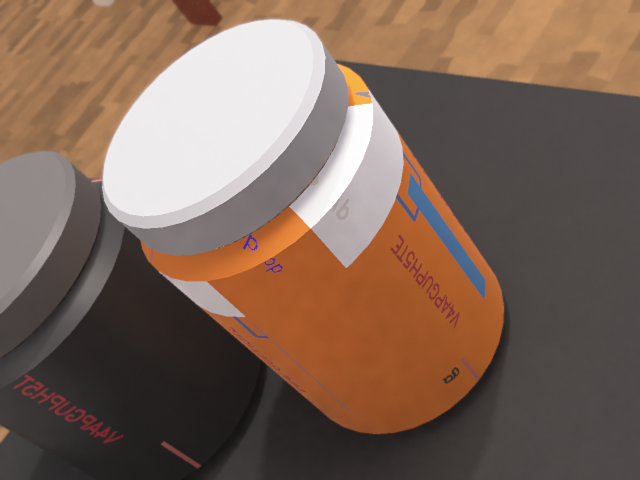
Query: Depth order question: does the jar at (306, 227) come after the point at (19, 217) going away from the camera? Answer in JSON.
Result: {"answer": false}
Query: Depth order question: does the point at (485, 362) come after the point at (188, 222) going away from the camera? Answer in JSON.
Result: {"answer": true}
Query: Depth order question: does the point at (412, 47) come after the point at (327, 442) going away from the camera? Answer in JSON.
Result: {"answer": true}
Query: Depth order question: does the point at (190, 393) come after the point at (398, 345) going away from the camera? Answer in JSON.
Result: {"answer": true}
